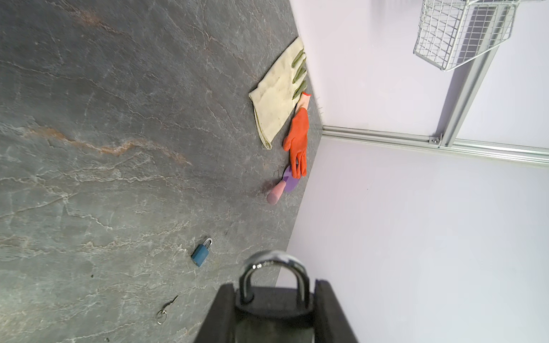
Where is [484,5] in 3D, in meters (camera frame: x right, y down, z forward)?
(0.367, -0.273, 0.415)

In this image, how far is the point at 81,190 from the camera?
224 millimetres

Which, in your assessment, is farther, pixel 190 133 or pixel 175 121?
pixel 190 133

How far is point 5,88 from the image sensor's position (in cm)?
16.8

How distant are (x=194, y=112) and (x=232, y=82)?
9.7cm

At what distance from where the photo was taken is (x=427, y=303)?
2.131ft

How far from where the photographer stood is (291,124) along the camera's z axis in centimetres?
60.9

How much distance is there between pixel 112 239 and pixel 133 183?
0.060m

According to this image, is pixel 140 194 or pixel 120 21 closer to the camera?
pixel 120 21

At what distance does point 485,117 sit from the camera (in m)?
0.654

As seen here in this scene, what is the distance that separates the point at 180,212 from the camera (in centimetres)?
33.9

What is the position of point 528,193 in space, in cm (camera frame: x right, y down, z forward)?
(69.6, 5.6, 67.4)

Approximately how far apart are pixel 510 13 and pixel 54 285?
2.378 feet

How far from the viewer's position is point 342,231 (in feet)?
2.558

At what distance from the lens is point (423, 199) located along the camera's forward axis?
749mm

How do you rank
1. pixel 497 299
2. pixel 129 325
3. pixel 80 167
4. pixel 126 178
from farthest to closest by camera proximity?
pixel 497 299, pixel 129 325, pixel 126 178, pixel 80 167

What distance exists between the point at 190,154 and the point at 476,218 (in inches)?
30.83

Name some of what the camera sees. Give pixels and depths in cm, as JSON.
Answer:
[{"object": "dark padlock", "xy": [275, 324], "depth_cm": 8.8}]
